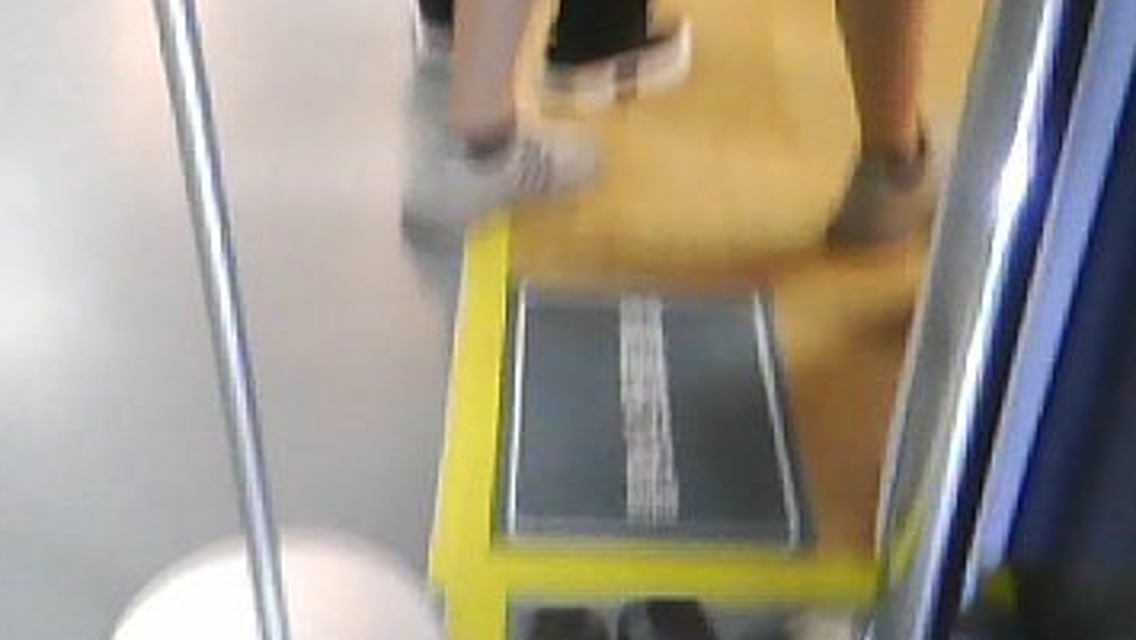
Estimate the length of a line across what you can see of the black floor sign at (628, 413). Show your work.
True size ≈ 28.5 cm
Opposite edges: (507, 409), (785, 419)
Size in the image = sqrt((785 - 507)^2 + (419 - 409)^2) = 278 px
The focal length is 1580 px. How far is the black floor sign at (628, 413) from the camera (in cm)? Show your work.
Depth = focal length * true size / size in the image = 1580 * 28.5 / 278 = 162.0 cm
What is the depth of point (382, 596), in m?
1.33
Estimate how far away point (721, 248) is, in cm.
188.1
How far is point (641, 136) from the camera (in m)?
2.10
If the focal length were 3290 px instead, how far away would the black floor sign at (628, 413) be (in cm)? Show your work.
Depth = focal length * true size / size in the image = 3290 * 28.5 / 278 = 337.3 cm
